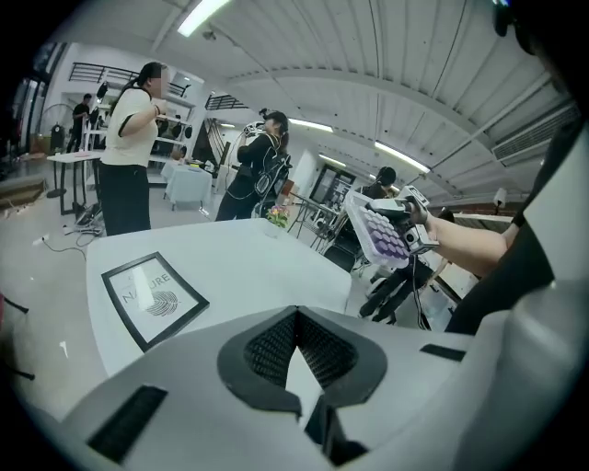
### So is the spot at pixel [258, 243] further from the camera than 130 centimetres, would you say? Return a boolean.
false

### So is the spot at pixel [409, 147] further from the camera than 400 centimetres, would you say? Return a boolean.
false

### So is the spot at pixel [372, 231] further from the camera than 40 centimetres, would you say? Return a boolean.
false

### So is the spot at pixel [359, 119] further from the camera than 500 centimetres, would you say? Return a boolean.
false

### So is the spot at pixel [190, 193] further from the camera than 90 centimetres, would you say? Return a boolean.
true

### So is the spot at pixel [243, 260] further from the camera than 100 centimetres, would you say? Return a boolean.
false

